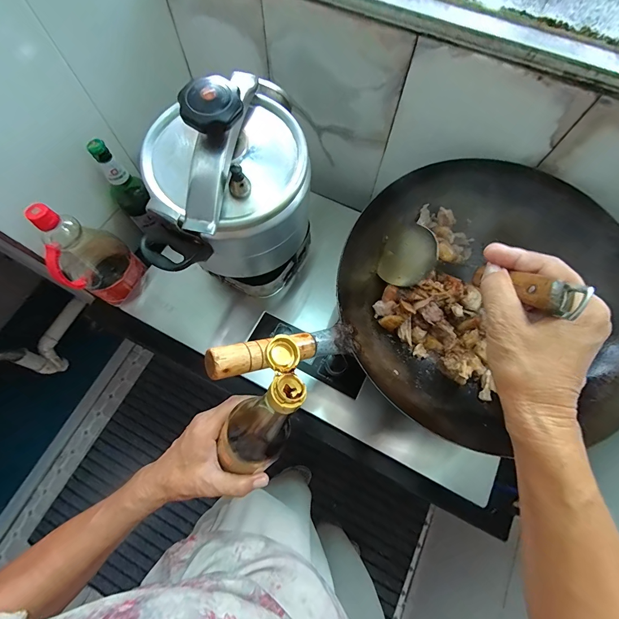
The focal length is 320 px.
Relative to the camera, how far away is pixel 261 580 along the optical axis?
358mm

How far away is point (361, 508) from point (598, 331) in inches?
49.69

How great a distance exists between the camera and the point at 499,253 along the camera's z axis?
26.3 centimetres

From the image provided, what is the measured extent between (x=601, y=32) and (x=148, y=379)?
1510mm

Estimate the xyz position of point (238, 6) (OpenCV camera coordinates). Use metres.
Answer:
(-0.115, -0.492, 0.526)

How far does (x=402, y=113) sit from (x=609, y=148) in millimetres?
301

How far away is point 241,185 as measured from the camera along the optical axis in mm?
409

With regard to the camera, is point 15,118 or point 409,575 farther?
point 409,575

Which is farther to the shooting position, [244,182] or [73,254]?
[73,254]

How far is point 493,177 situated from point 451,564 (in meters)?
1.170

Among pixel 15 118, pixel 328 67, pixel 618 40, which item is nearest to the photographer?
pixel 618 40

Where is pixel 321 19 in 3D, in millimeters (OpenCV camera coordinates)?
(17, -434, 486)

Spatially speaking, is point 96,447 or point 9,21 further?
point 96,447

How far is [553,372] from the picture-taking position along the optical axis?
0.686ft

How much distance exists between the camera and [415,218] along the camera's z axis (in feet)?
1.829

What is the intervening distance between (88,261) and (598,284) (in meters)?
0.891

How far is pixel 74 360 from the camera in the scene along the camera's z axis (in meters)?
1.250

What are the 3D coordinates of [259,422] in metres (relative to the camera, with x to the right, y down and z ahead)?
(-0.047, 0.106, 0.306)

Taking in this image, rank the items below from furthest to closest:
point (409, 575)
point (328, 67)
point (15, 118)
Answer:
1. point (409, 575)
2. point (15, 118)
3. point (328, 67)

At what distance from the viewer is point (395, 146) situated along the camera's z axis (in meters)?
0.627

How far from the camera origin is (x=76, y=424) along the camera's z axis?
4.104 ft

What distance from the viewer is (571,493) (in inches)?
7.81

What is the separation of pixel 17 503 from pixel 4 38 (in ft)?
4.628
